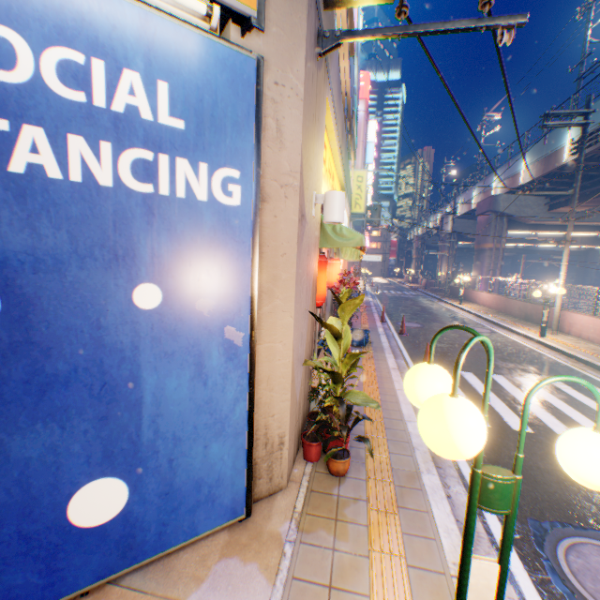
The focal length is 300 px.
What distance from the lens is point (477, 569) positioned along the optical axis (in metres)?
1.64

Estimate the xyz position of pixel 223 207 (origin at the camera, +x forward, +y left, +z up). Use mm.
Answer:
(2561, 652, 788)

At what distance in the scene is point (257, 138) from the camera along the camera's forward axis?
2.68 m

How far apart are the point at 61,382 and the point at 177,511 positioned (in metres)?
1.55

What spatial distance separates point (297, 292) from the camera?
3.50 metres

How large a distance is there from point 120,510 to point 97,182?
2527 millimetres

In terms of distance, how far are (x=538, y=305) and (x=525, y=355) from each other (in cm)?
740

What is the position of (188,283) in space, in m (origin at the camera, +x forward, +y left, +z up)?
(2.48, 0.92, 0.14)

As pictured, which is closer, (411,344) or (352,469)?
(352,469)

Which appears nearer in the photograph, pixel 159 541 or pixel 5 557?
pixel 5 557

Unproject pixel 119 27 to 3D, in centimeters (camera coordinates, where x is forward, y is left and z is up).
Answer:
(202, 121, 183)

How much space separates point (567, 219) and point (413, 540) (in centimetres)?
1551

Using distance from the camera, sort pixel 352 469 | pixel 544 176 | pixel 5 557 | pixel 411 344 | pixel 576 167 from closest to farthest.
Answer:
pixel 5 557 → pixel 352 469 → pixel 411 344 → pixel 576 167 → pixel 544 176

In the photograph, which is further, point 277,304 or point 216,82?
point 277,304

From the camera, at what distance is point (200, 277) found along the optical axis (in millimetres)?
2527

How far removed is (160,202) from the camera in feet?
7.51

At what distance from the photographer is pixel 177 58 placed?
2.23 m

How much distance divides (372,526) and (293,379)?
1713 mm

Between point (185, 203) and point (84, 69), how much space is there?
98 cm

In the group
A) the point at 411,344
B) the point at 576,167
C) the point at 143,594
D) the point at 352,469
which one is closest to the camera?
the point at 143,594

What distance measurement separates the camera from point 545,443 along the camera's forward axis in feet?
17.1

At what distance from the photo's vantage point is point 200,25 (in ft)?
7.70

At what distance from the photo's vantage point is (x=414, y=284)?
4784 centimetres
